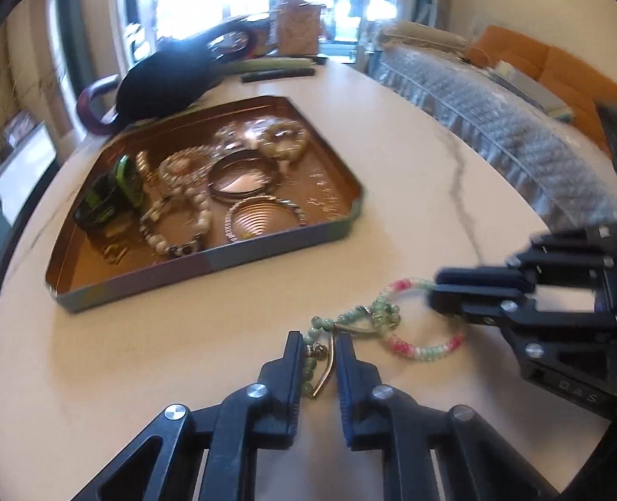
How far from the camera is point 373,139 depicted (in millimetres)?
268

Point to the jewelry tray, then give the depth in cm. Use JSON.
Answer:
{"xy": [211, 259], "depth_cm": 14.8}

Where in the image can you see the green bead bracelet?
(316, 323)

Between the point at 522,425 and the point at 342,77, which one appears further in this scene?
the point at 342,77

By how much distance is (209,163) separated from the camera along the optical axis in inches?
9.15

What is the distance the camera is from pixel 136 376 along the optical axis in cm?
11.1

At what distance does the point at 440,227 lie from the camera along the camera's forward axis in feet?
0.605

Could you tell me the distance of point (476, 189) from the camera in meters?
0.221

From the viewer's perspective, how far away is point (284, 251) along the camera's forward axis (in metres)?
0.162

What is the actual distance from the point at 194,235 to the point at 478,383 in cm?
19.6

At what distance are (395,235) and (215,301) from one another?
0.124 meters

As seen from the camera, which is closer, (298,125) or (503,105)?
(298,125)

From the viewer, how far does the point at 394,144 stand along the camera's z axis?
10.43 inches

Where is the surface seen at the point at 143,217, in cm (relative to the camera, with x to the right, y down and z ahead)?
(-12.6, -2.7, 17.5)

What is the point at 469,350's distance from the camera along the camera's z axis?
12.4 cm

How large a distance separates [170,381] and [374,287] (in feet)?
0.409

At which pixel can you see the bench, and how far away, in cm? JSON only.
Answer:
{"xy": [403, 192], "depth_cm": 20.9}

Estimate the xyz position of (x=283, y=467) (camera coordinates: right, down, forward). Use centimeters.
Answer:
(-1.2, 9.5, 8.9)

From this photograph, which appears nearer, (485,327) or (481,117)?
(485,327)
